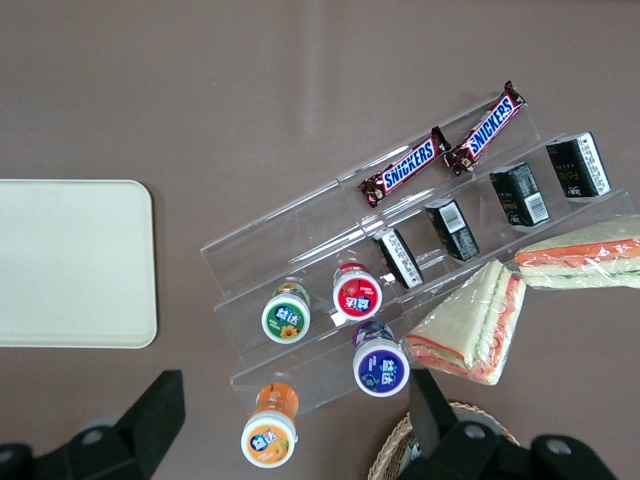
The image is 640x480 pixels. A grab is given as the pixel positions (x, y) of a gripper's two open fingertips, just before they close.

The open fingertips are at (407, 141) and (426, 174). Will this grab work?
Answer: Yes

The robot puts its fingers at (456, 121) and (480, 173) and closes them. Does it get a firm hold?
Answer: No

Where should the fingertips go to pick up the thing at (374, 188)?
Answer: [[414, 141], [430, 166]]

